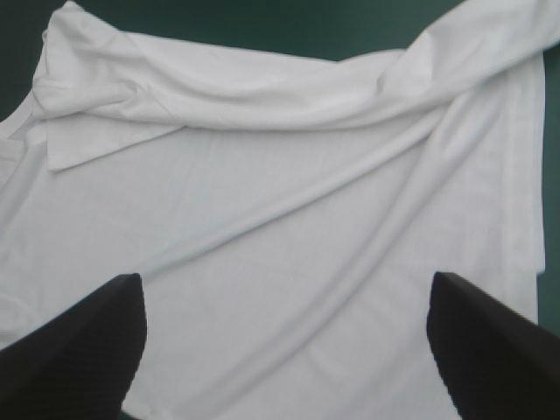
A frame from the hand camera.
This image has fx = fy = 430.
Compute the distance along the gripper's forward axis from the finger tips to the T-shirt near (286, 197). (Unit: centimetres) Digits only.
25

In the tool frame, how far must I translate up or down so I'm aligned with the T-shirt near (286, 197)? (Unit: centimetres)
down by 7

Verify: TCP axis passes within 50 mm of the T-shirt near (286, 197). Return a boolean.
false

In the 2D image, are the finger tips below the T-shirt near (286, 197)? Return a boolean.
true

